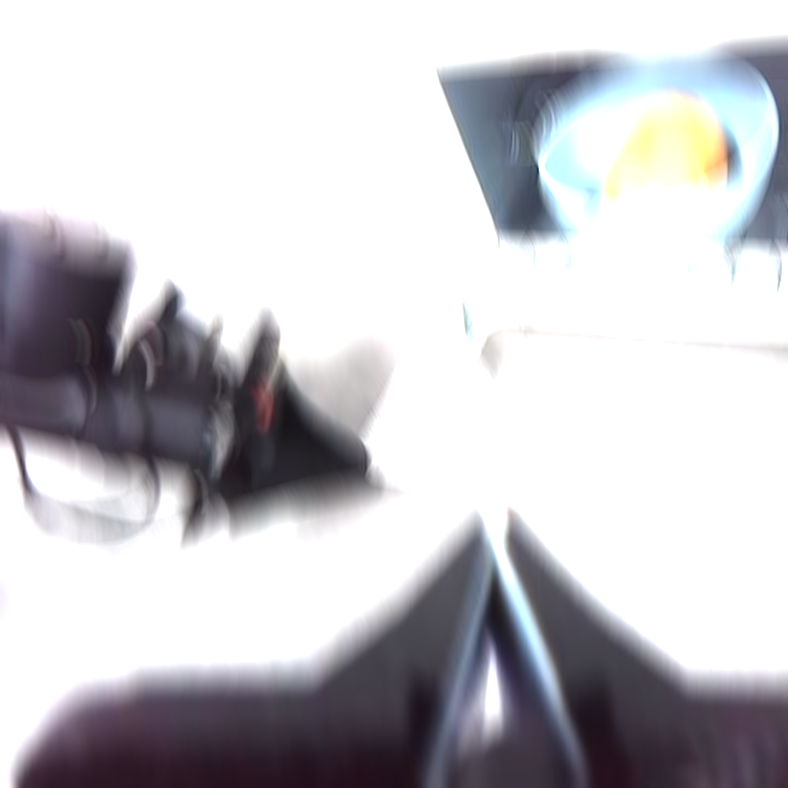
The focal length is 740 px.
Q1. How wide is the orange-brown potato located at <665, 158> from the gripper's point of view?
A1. roughly 2.4 inches

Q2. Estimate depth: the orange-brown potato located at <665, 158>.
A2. roughly 14.4 inches

